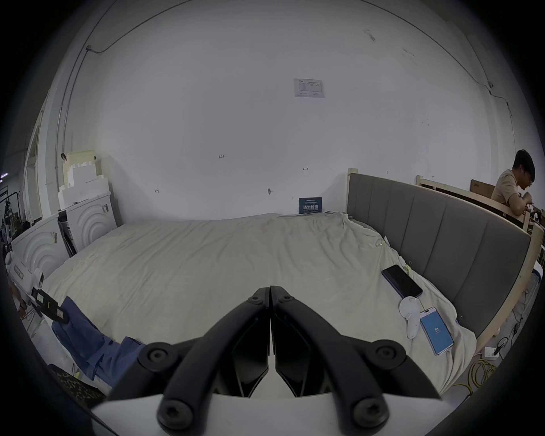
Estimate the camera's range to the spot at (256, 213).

1.233 m

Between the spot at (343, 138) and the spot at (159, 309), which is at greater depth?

the spot at (343, 138)

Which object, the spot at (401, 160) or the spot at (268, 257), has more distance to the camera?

the spot at (401, 160)

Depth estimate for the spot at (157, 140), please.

1.020 m

